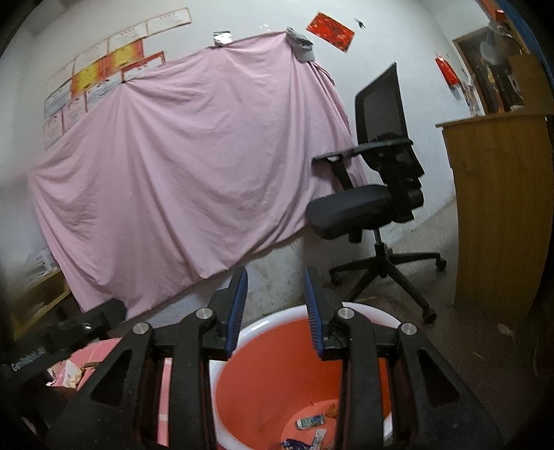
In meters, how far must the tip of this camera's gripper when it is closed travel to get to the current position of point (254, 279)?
1.002

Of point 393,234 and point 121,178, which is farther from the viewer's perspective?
point 393,234

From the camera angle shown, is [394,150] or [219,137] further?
[219,137]

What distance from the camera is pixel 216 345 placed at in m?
0.063

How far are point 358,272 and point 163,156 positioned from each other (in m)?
1.207

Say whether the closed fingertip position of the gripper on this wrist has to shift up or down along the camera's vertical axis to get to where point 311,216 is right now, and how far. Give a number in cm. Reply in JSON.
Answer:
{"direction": "up", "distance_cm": 5.2}

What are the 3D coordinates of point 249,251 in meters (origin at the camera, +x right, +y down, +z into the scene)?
(-0.113, 0.152, 1.036)

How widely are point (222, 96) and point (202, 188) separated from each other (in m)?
0.493

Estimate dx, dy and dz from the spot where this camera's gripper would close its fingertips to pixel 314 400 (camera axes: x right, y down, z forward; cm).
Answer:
(9.3, 36.5, 21.0)

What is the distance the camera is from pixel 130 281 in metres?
0.899

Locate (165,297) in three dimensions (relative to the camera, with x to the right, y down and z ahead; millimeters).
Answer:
(-556, 403, 960)

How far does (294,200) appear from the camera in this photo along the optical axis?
1063 mm

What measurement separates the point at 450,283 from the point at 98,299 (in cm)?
182.5

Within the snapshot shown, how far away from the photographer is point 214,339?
0.066 meters

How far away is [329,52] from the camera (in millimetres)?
1055

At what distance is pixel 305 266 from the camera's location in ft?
3.776

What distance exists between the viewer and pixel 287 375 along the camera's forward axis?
0.323m

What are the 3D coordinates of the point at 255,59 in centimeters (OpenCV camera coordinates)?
(-9.6, -90.7, 94.5)

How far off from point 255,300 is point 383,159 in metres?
0.931

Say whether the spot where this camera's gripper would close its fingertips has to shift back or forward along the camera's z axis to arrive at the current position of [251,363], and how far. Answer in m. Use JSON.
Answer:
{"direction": "forward", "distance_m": 0.163}

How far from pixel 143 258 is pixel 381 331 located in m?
1.097

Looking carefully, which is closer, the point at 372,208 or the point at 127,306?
the point at 372,208

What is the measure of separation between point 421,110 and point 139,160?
82.05 inches

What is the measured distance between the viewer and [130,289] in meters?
0.901

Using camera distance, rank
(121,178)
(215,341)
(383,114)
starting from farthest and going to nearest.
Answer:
(121,178) → (383,114) → (215,341)

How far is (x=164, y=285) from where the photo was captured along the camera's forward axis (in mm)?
952

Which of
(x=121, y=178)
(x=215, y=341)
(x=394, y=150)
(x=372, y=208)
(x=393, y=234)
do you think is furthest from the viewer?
(x=393, y=234)
